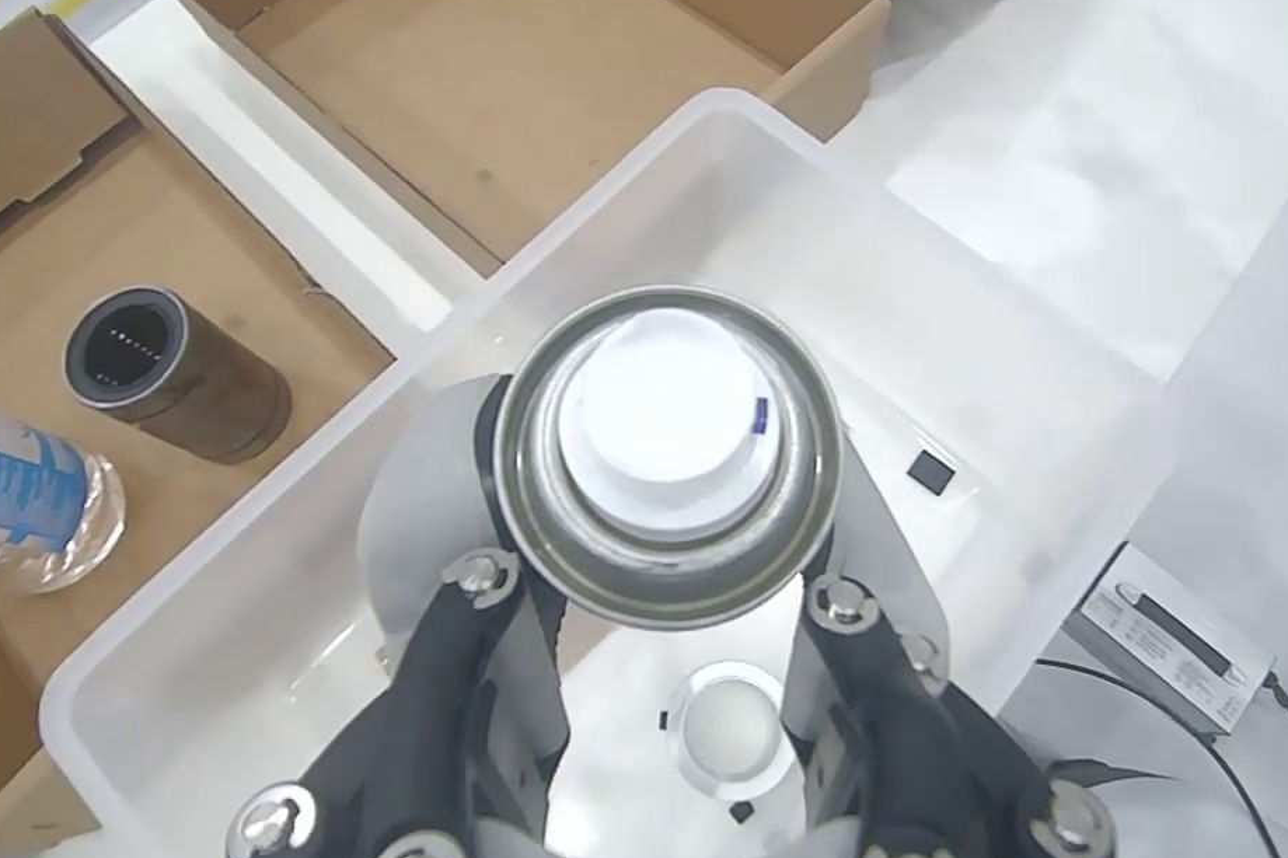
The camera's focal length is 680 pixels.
1. If a vertical line swept across the image from right to left, which would it hit last: the dark cylinder seen at (146,358) or the white cap seen at (669,424)?
the dark cylinder
2. If something were placed exactly halfway between the dark cylinder seen at (146,358) and the white cap seen at (669,424), would it appear to the left of the dark cylinder seen at (146,358)?
no
3. Should a claim that the dark cylinder seen at (146,358) takes up less space than the white cap seen at (669,424) be corrected?
yes
